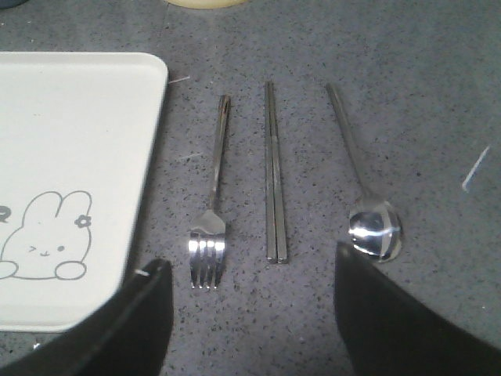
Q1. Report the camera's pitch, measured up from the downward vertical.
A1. approximately 36°

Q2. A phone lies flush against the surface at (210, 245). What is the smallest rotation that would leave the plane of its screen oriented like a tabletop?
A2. approximately 3°

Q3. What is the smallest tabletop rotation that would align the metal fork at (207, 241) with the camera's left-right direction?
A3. approximately 89°

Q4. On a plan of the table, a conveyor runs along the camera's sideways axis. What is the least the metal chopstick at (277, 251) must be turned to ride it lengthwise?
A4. approximately 89°

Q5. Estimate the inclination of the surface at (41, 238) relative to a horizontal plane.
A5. approximately 0°

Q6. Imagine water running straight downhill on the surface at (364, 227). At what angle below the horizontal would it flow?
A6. approximately 3°

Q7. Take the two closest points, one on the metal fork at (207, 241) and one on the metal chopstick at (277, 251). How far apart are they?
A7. approximately 1 inch

